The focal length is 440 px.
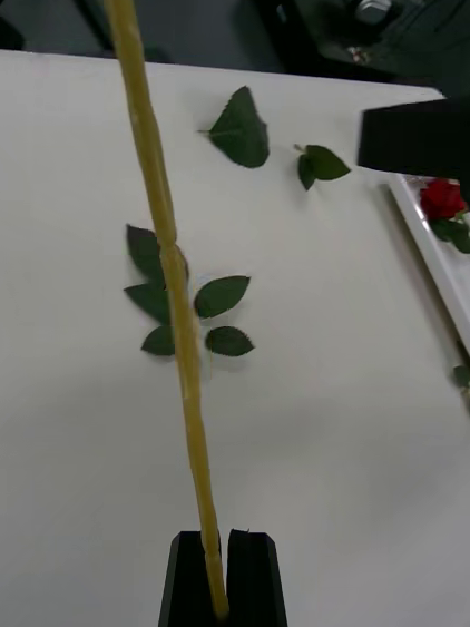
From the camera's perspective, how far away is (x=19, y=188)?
35.6 centimetres

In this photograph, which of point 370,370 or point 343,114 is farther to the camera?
point 343,114

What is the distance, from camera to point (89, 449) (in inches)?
12.55

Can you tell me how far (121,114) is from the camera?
0.442 meters

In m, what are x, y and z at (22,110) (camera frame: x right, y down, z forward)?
(-0.186, -0.178, 0.382)

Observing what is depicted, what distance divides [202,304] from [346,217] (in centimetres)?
30.2

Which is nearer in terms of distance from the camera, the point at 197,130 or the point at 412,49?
the point at 197,130

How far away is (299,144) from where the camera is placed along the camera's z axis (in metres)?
0.603

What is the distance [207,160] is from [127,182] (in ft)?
0.362

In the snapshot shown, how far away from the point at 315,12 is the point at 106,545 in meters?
2.389

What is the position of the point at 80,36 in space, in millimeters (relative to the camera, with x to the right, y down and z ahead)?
(-511, -920, 1450)

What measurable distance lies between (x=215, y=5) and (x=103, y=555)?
2.268 metres

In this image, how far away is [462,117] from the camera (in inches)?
6.66

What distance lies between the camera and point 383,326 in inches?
22.49

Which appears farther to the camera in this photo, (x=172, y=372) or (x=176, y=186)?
(x=176, y=186)

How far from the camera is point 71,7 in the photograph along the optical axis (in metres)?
1.470

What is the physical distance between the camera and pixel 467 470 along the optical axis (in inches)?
22.45
